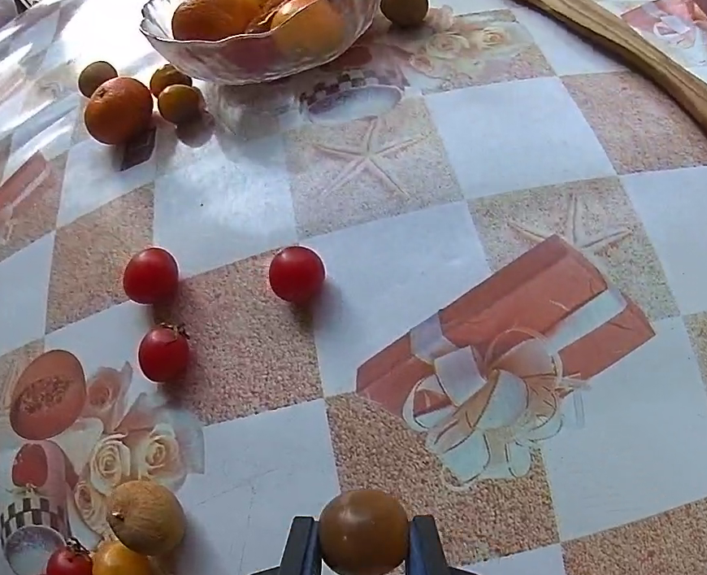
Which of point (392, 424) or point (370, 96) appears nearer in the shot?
point (392, 424)

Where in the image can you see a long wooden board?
(657,71)

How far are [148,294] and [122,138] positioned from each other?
4.35 inches

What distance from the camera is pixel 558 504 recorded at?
0.446 feet

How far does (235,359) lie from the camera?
0.591 feet

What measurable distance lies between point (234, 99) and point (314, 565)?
0.23 metres

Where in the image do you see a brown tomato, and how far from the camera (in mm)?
[363,530], 102 mm

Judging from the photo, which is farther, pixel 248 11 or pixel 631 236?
pixel 248 11

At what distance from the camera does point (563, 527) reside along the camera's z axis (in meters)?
0.13

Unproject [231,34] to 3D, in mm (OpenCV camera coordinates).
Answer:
(-56, -123, 212)

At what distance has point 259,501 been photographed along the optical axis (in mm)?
155

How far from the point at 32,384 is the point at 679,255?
284mm

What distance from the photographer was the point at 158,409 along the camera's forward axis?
0.585 feet

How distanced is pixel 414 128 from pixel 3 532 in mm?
262

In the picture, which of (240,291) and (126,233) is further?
(126,233)

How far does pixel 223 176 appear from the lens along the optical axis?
22.2 centimetres

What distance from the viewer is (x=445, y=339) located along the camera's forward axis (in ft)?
0.55

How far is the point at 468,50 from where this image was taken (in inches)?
9.01

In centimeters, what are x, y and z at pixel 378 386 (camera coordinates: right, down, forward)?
(0.8, 3.3, 16.4)
